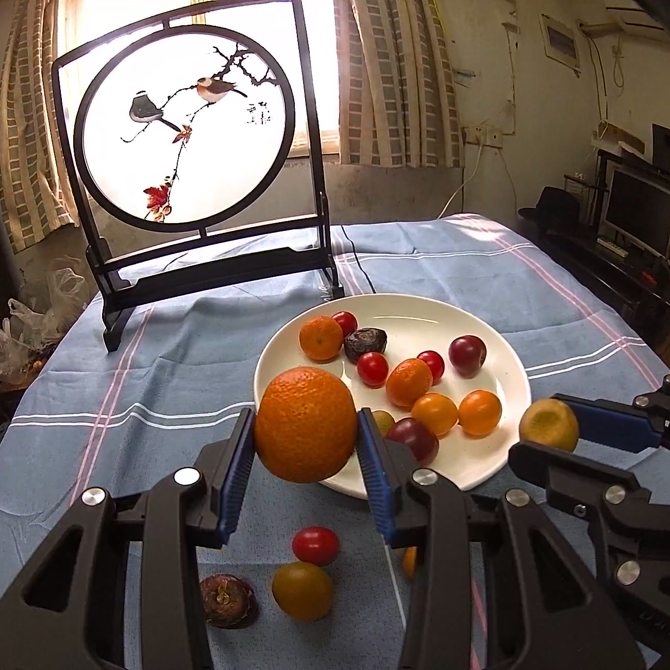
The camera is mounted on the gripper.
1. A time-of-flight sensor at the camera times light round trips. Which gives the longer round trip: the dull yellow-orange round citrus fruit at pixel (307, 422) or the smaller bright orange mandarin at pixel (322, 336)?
the smaller bright orange mandarin
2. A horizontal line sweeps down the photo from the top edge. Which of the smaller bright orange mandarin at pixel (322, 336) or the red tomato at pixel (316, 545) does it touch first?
the smaller bright orange mandarin
